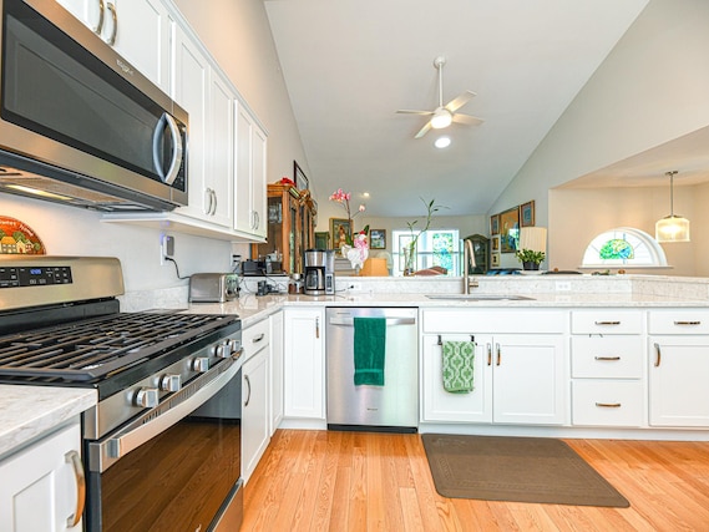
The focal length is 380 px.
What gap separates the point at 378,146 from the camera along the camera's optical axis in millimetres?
5825

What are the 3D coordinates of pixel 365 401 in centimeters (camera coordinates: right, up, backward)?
(7, -90, -249)

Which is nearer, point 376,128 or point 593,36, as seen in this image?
point 593,36

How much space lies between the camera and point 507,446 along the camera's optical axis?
2335 mm

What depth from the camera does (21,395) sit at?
0.65 metres

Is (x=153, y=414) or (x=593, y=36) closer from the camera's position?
(x=153, y=414)

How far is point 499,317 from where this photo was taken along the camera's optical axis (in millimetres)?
2423

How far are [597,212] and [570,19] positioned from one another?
281 centimetres

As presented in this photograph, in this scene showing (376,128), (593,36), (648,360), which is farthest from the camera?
(376,128)

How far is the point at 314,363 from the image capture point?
248 centimetres

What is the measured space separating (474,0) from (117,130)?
3.87m

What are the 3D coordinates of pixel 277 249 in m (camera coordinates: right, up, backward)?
(-0.66, 0.14, -3.15)

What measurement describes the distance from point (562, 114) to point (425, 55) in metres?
2.33

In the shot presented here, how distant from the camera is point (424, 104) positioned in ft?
16.4

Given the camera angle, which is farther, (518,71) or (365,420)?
(518,71)

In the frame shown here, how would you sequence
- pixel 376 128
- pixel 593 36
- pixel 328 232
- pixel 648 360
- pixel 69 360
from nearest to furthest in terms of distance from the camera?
pixel 69 360
pixel 648 360
pixel 593 36
pixel 376 128
pixel 328 232

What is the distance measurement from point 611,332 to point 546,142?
4.27 metres

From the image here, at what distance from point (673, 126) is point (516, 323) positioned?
111 inches

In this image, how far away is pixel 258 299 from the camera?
8.38ft

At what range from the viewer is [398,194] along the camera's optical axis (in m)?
7.43

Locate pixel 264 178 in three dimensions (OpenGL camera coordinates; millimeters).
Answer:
(-671, 648, -2765)

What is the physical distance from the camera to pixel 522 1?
3734 millimetres

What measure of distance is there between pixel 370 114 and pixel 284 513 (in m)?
4.71
